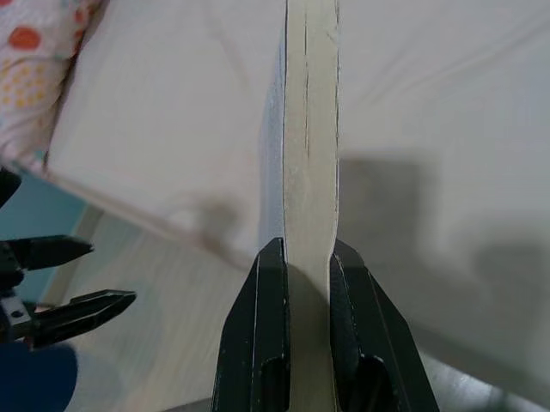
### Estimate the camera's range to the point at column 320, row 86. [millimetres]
98 millimetres.

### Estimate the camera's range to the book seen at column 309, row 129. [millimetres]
95 millimetres.

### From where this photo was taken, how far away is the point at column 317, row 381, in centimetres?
8.0 centimetres.

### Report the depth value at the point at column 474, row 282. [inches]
9.3 inches.

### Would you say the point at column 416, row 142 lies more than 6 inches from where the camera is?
Yes.

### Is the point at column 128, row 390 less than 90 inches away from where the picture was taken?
Yes.

